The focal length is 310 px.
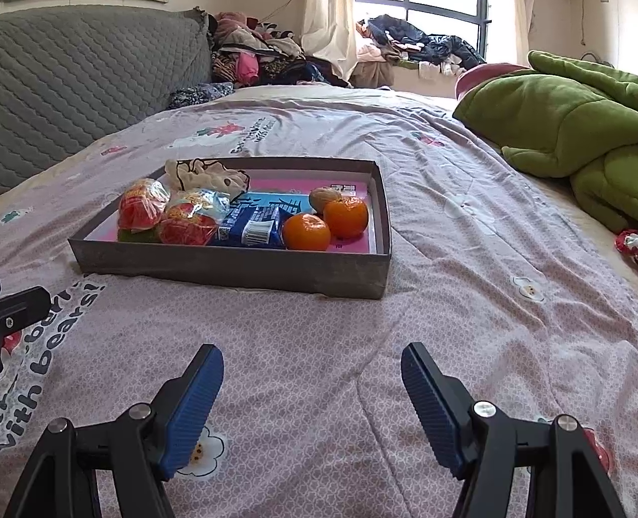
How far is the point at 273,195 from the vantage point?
36.4 centimetres

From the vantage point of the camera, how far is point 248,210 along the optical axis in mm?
273

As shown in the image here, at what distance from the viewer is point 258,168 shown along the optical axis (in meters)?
0.41

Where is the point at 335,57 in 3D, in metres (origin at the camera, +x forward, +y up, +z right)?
(2.079, 1.611, 0.137)

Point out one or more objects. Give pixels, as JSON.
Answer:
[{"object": "green blanket", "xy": [619, 157]}]

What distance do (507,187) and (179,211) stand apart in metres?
0.44

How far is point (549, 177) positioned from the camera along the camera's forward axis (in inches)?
19.86

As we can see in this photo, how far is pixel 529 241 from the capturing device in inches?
10.92

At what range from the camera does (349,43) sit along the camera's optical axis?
210.1cm

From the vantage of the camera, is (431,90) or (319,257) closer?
(319,257)

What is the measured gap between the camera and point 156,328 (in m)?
0.18

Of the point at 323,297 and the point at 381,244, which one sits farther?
the point at 381,244

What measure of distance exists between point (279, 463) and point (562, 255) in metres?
0.33

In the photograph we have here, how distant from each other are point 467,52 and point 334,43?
130.1cm

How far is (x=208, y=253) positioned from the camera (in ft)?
0.72

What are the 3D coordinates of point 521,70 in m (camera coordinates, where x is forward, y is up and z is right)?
(0.573, 0.506, 0.537)

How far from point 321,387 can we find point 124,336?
0.14 metres

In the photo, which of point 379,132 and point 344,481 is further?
point 379,132
